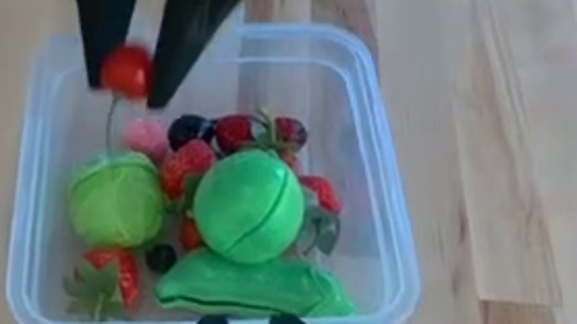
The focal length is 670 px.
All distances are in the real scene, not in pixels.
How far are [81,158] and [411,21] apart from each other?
236 mm

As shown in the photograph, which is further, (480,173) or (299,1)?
(299,1)

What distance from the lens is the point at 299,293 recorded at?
32.4cm

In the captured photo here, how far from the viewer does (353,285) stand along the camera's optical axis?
1.149ft

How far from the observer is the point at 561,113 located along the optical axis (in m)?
0.438

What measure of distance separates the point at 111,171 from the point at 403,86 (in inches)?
7.80

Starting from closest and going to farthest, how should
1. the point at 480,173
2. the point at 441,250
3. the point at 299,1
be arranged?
1. the point at 441,250
2. the point at 480,173
3. the point at 299,1

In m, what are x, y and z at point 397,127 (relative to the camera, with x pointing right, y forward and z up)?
(0.062, 0.416, 0.019)

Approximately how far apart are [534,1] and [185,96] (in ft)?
0.826

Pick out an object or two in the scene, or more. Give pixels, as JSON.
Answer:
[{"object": "container", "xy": [389, 183]}]

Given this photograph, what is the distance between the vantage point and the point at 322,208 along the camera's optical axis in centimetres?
35.2

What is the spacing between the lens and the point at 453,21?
47.5 cm

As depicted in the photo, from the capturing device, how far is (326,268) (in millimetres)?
353

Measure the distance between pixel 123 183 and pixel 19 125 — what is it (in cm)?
10.2

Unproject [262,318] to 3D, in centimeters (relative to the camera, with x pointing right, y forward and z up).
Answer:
(-1.3, 32.8, -7.7)

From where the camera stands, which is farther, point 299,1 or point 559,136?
point 299,1

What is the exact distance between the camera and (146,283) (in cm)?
33.4

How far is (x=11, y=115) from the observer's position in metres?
0.385
